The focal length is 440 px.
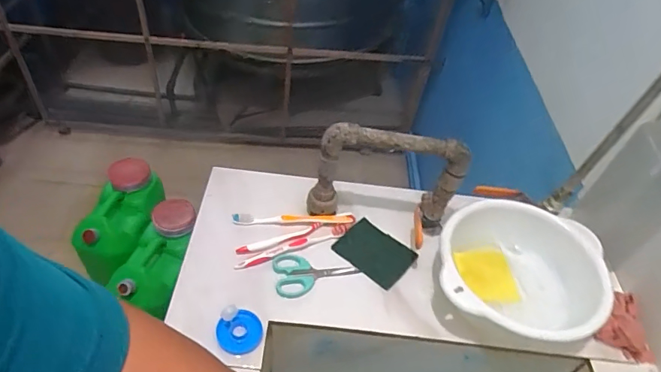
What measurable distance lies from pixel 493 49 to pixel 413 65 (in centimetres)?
34.4

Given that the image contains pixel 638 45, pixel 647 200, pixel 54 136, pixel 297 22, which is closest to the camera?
pixel 647 200

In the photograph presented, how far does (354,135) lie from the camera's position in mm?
568

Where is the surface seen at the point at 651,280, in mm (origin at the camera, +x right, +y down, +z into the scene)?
(426, 129, 625)

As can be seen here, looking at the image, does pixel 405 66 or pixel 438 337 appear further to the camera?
pixel 405 66

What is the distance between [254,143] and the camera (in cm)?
196.4

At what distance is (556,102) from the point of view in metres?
1.33

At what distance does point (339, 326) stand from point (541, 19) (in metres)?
1.06

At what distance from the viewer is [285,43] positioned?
69.64 inches

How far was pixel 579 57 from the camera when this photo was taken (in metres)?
1.26

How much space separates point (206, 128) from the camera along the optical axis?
2.06 m

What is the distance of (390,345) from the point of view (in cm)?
57.6

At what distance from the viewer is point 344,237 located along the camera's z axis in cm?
65.4

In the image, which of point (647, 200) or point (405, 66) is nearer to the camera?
point (647, 200)

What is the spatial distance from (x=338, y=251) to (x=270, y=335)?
155mm

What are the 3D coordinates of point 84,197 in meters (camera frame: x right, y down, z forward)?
(-1.045, 0.048, 1.804)

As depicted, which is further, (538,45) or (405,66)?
(405,66)

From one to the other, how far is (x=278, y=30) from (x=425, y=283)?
137.0cm

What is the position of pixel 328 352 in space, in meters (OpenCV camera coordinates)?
(-0.004, 0.228, 0.596)

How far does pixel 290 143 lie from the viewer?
2037 mm

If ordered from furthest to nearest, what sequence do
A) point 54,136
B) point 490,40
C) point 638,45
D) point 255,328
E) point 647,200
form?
point 54,136 > point 490,40 > point 638,45 > point 647,200 > point 255,328

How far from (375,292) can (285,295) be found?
0.400 ft

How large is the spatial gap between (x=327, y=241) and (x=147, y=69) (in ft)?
5.63
